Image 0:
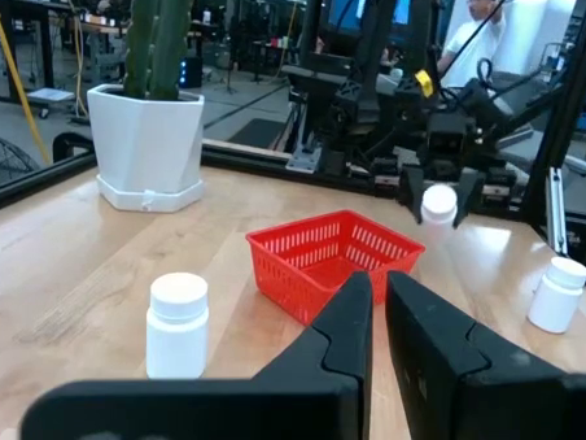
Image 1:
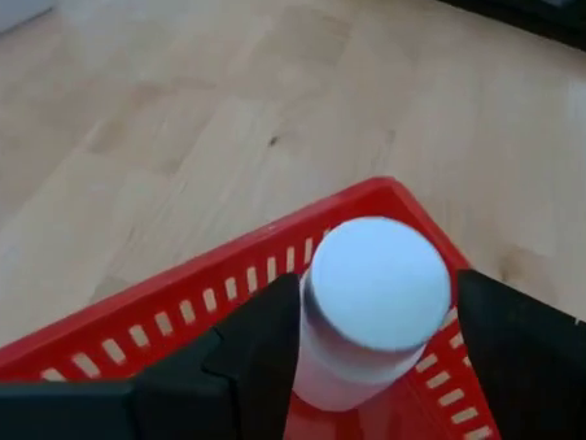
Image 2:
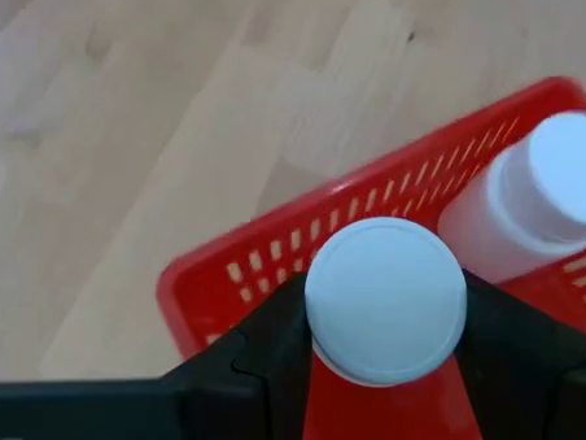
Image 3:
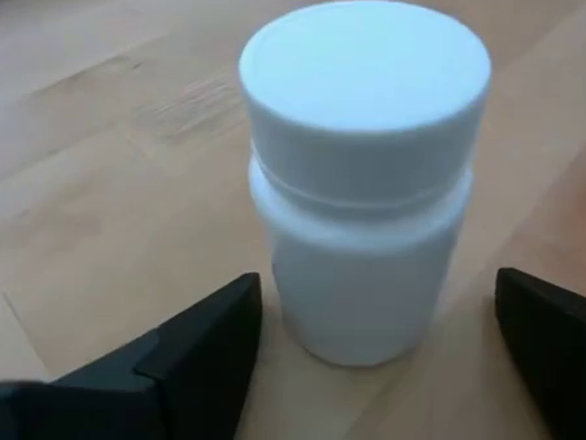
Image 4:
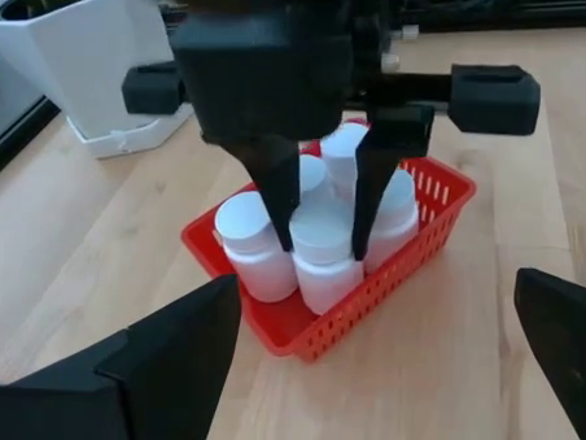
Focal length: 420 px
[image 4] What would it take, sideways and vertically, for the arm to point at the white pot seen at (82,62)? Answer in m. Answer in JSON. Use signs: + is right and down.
{"right_m": -0.225, "down_m": -0.053}
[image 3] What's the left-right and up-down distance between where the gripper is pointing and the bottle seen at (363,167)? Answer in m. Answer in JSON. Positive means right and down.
{"right_m": -0.007, "down_m": -0.042}
